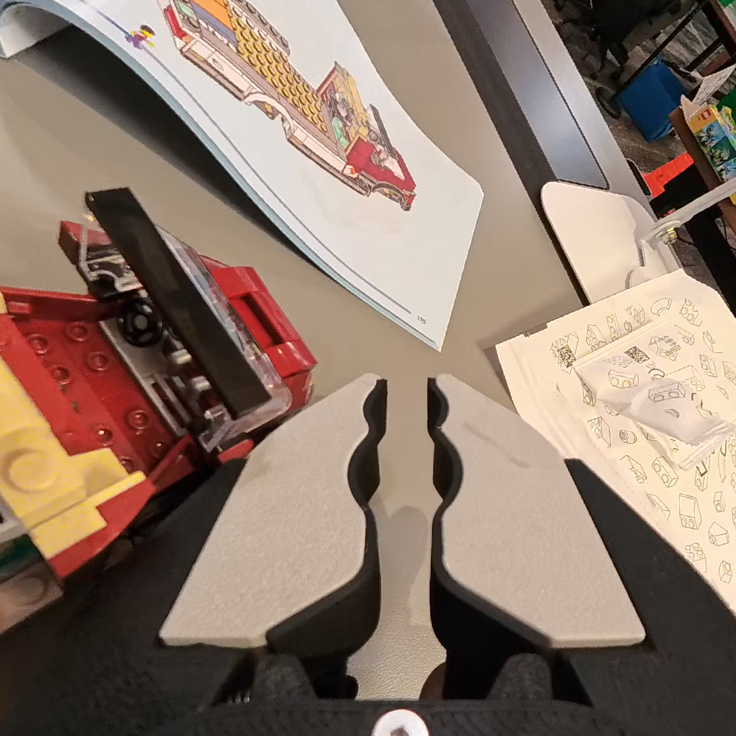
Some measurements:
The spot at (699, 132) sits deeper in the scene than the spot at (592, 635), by 120.2 cm.
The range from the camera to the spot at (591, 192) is 35.8 cm.
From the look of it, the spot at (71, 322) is 11.2 cm from the camera.
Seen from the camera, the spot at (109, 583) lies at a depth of 7.2 cm.
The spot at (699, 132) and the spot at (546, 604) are 161.5 cm apart.
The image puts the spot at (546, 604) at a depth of 6.2 cm.
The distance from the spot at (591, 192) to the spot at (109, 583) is 38.9 cm.
